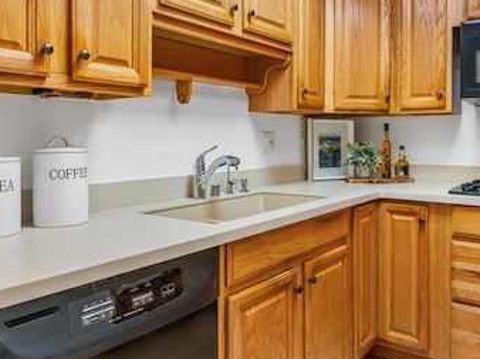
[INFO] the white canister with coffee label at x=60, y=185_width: 0.14 metres.
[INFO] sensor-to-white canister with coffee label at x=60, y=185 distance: 1.30 metres.
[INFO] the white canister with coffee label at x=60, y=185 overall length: 0.23 metres.
